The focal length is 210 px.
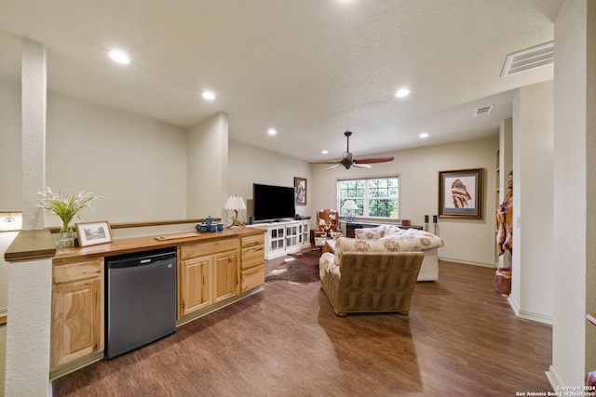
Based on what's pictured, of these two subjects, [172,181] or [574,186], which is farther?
[172,181]

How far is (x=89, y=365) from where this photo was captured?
1768 mm

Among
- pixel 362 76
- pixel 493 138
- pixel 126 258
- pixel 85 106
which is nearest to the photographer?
pixel 126 258

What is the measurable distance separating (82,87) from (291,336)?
3.78 metres

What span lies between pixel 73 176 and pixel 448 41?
4.50 meters

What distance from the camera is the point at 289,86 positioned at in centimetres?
251

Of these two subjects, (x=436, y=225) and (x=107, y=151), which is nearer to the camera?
(x=107, y=151)

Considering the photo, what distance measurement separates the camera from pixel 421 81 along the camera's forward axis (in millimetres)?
2369

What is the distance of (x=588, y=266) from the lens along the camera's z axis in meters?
1.22

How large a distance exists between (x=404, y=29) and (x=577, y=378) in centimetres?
263

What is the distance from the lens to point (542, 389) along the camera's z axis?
1526 millimetres

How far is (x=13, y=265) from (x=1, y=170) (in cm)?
212

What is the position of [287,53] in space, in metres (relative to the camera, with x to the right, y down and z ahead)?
(-0.10, -1.35, 1.93)

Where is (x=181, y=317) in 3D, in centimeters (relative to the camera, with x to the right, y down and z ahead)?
(-127, 129, 226)

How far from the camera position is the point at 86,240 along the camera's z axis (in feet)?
6.41

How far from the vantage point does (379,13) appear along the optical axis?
151 centimetres

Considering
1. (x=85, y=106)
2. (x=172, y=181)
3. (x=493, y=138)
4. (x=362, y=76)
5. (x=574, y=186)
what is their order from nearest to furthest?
1. (x=574, y=186)
2. (x=362, y=76)
3. (x=85, y=106)
4. (x=172, y=181)
5. (x=493, y=138)

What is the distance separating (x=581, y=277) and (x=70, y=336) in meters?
3.59

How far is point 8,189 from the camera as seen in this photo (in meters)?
2.29

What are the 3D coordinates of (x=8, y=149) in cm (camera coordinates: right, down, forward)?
(-322, -55, 232)

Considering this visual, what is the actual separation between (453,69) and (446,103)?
898mm

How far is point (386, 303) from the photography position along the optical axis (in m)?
2.51

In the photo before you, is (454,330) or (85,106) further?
(85,106)
